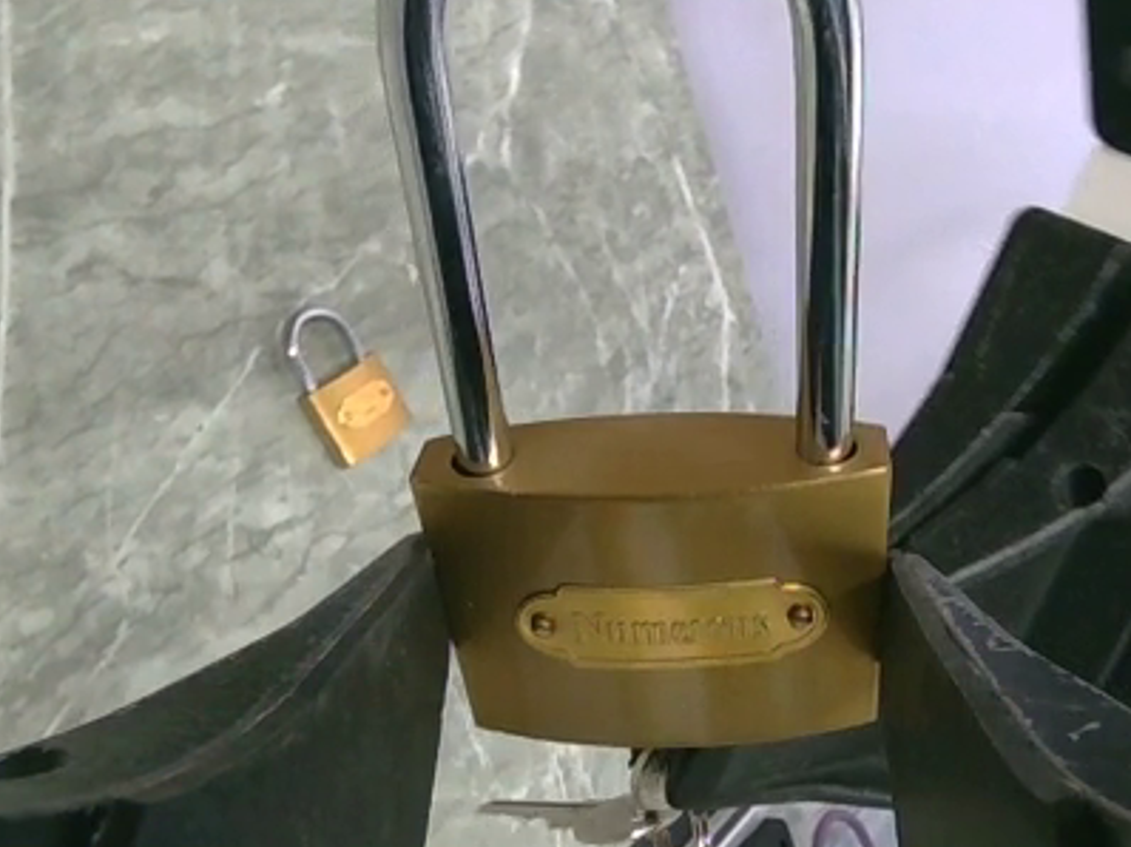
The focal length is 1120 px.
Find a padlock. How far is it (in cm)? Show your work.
Location: (660, 578)
Edges: (421, 278), (857, 248)
Size in pixels = sqrt((857 - 421)^2 + (278 - 248)^2) = 437 px
Real size: about 4.6 cm
Depth = focal length * real size / size in pixels = 1120 * 4.6 / 437 = 11.8 cm
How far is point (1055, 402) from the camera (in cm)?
19.1
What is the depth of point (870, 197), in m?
0.678
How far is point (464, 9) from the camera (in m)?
0.512
